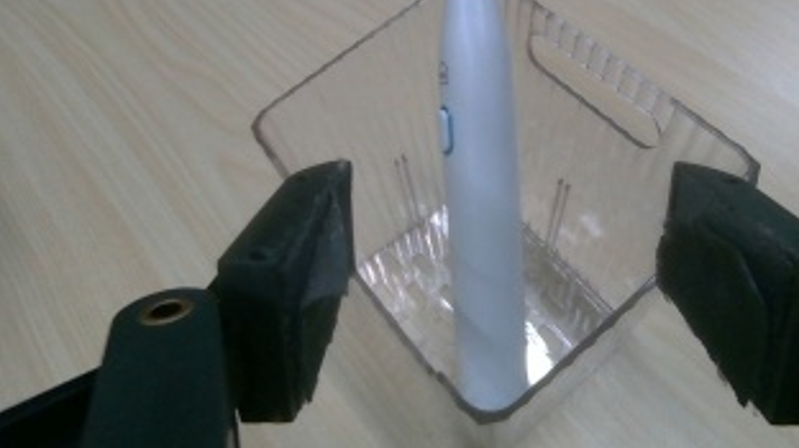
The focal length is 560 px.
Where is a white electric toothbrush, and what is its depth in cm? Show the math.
Pixel: (475, 162)
Edges: (442, 135), (516, 130)
Size in the image = √((516 − 442)² + (135 − 130)²) = 74 px
True size ≈ 2.3 cm
Depth = focal length × true size / size in the image = 560 × 2.3 / 74 = 17.4 cm
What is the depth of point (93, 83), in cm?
32.0
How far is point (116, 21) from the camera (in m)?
0.349
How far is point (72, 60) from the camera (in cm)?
33.2
